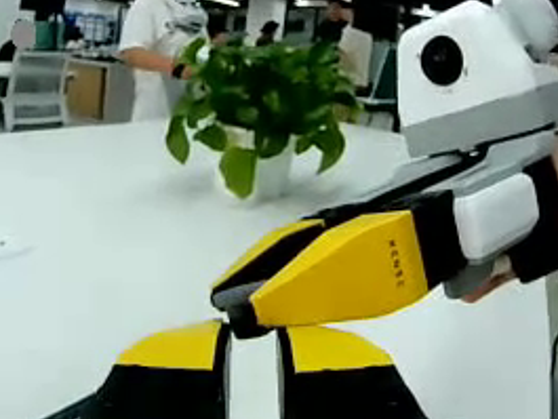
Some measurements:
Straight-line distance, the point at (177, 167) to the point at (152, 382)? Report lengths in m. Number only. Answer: 0.935
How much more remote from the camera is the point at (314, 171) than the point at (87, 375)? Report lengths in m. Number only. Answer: 0.743
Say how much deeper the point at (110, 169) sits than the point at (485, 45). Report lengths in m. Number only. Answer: 0.729
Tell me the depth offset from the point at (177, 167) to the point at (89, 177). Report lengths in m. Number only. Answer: -0.168
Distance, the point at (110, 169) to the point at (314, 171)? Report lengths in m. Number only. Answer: 0.475
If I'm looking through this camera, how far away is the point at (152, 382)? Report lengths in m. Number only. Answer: 0.083
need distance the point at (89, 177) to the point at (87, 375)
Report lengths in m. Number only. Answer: 0.575
